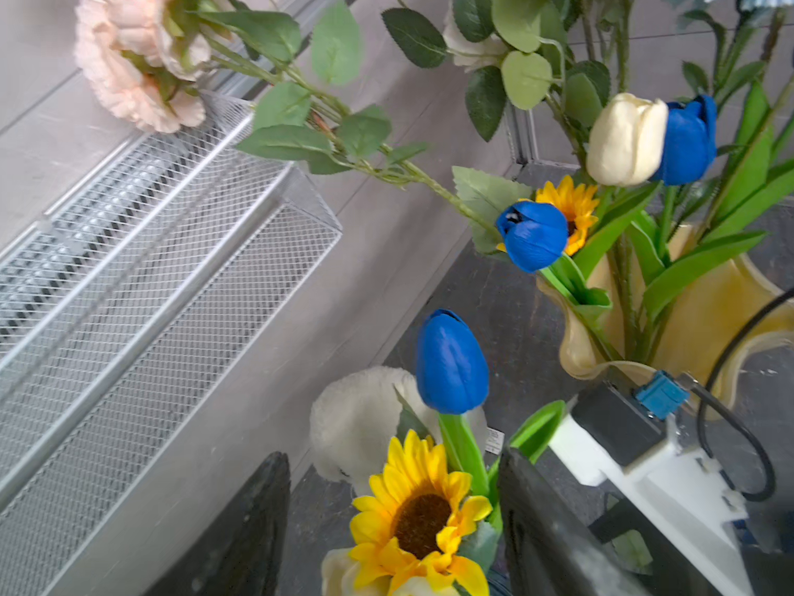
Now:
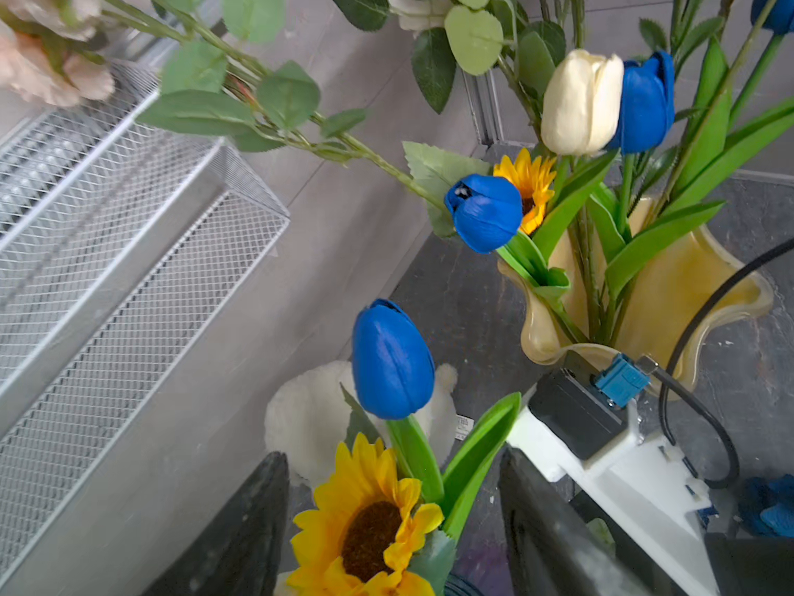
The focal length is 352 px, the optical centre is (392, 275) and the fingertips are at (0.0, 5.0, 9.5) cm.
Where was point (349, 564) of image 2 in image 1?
[403, 545]
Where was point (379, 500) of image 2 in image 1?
[427, 492]
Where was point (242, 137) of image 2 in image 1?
[316, 162]
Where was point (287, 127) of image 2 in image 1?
[358, 155]
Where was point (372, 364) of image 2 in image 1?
[437, 364]
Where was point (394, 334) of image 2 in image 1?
[456, 339]
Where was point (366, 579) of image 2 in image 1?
[420, 557]
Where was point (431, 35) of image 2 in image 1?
[484, 73]
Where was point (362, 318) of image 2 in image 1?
[429, 323]
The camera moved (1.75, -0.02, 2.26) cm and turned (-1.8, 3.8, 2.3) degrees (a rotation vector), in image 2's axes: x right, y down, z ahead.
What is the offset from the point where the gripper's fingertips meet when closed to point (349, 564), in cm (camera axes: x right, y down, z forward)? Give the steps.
In image 1: (403, 545)
Lens distortion: small
Without the rotation = (403, 545) rotated by (1.8, -3.8, -2.3) degrees = (390, 527)
Parallax in x = 390 - 349 = 41 px
Pixels from centre = 390 - 392 = -2 px
Depth = (focal length × move right - pixels from centre × move ahead) / parallax = (352 × 1.75 - (-2) × 2.26) / 41 = (616 - (-4.52)) / 41 = 620.52 / 41 = 15.1 cm
Right of the camera ≈ -1.8 cm
Down from the camera ≈ 11.7 cm
Offset = (right, down, depth) - fingertips = (-1.8, 11.7, 15.1) - (0.0, 5.0, 9.5) = (-1.8, 6.7, 5.6) cm
Would closing now pinch that exact spot? no
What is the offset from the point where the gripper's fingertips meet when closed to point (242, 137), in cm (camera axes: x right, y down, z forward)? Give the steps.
In image 1: (316, 162)
Lens distortion: small
Without the rotation = (316, 162) rotated by (1.8, -3.8, -2.3) degrees = (285, 151)
Parallax in x = 285 - 242 = 43 px
Pixels from centre = 285 - 392 = -107 px
Depth = (focal length × move right - pixels from centre × move ahead) / parallax = (352 × 1.75 - (-107) × 2.26) / 43 = (616 - (-241.82)) / 43 = 857.82 / 43 = 19.9 cm
Right of the camera ≈ -8.5 cm
Down from the camera ≈ -7.3 cm
Offset = (right, down, depth) - fingertips = (-8.5, -7.3, 19.9) - (0.0, 5.0, 9.5) = (-8.5, -12.3, 10.4) cm
Would closing now pinch that exact spot? no
